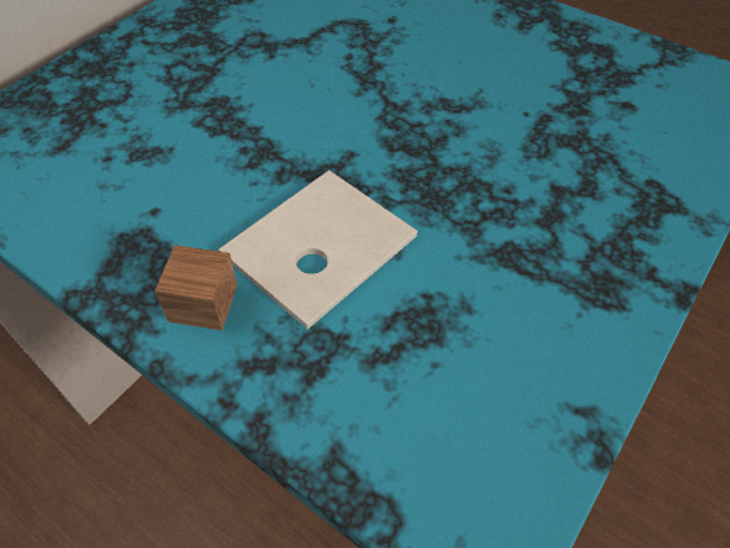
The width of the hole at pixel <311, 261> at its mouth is 3 centimetres.
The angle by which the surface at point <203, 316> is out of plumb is 0 deg.
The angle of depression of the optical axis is 53 deg.
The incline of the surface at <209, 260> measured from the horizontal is 0 deg.
